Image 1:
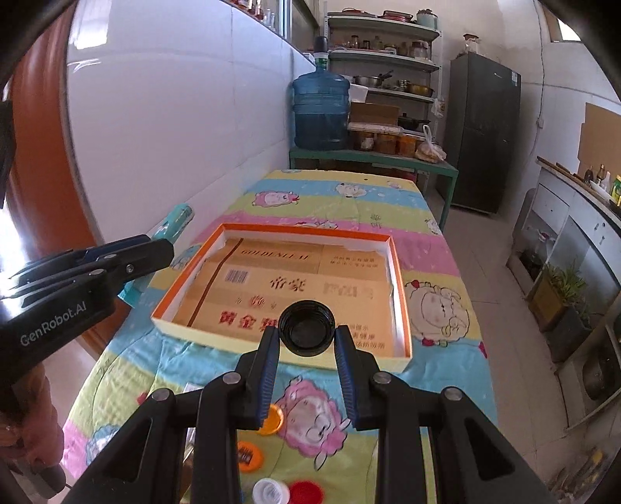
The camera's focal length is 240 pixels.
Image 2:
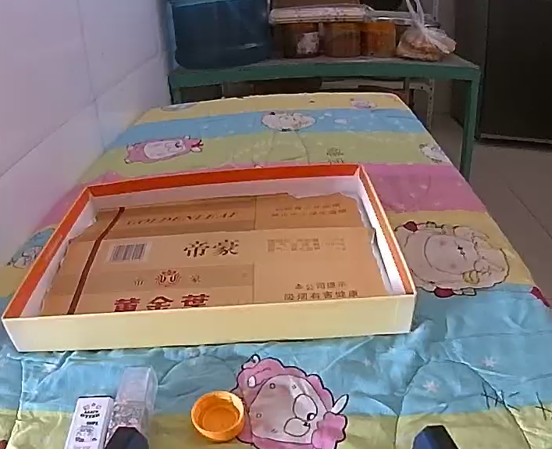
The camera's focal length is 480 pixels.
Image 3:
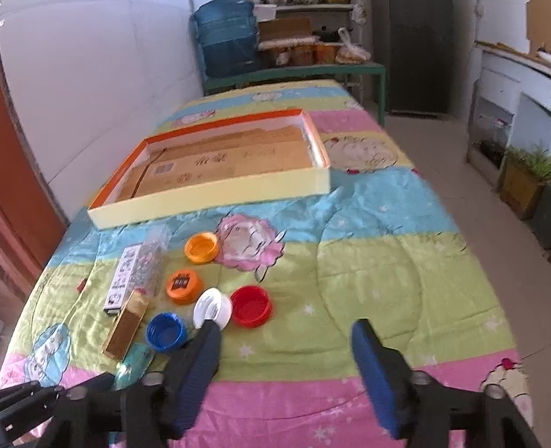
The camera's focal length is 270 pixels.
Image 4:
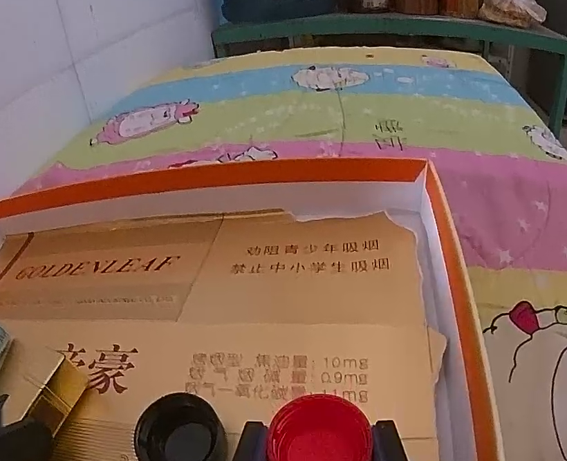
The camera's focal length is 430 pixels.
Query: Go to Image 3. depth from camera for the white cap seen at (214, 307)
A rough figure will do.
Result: 8 in.
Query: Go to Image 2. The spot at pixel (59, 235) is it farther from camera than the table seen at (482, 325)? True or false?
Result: True.
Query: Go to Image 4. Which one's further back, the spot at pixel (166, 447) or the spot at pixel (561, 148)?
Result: The spot at pixel (561, 148).
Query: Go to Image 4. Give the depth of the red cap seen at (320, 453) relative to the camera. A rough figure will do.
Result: 4 in.
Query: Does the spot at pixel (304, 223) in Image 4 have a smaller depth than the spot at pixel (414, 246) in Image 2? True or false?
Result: True.
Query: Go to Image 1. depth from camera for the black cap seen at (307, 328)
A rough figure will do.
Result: 5 in.
